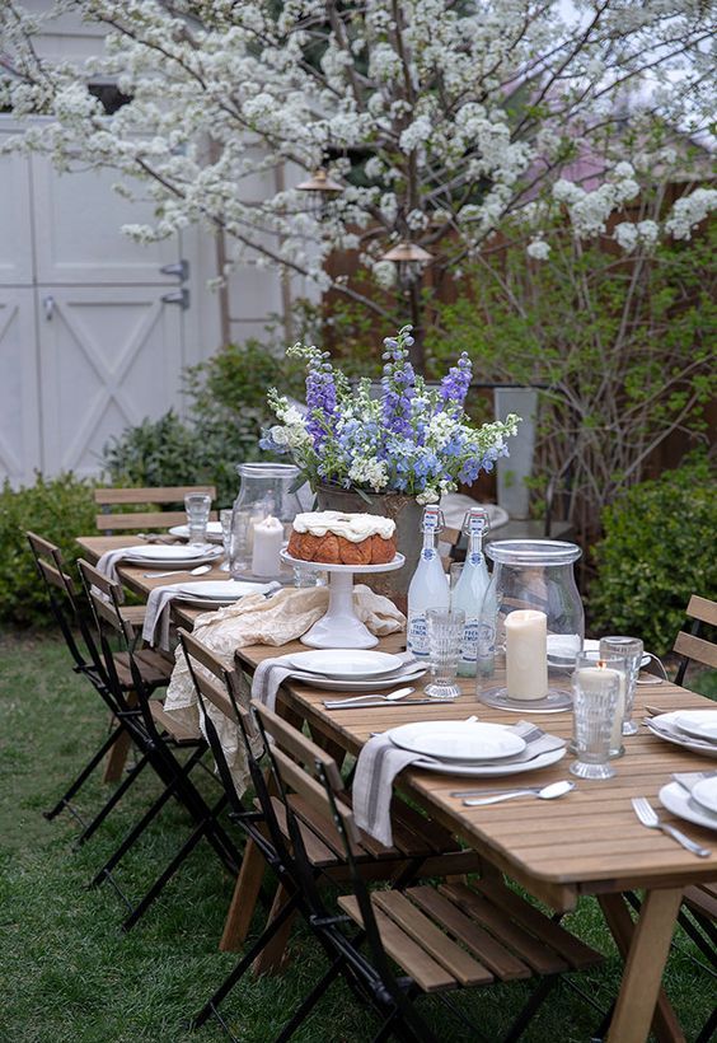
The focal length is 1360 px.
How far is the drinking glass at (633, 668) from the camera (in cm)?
286.9
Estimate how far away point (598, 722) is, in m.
2.539
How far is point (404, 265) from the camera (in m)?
6.789
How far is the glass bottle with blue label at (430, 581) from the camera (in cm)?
336.3
